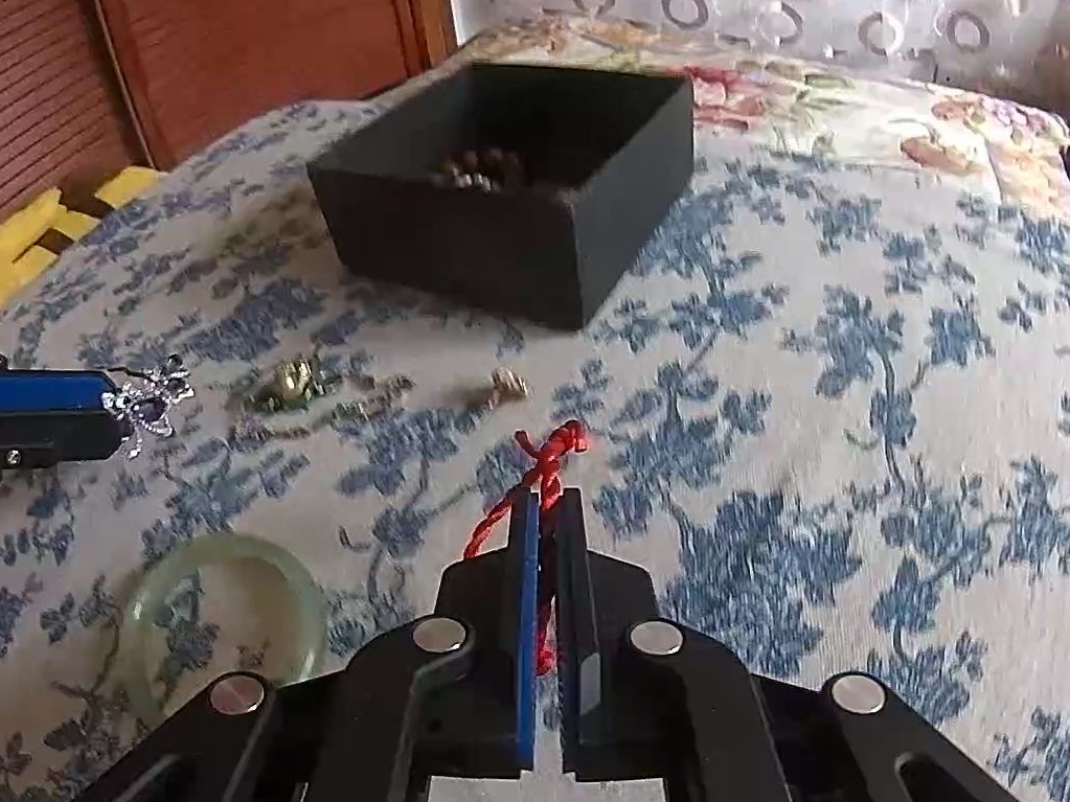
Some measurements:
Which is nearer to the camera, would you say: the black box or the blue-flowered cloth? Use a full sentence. Out of the black box and the blue-flowered cloth, closest to the camera is the blue-flowered cloth.
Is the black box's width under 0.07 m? no
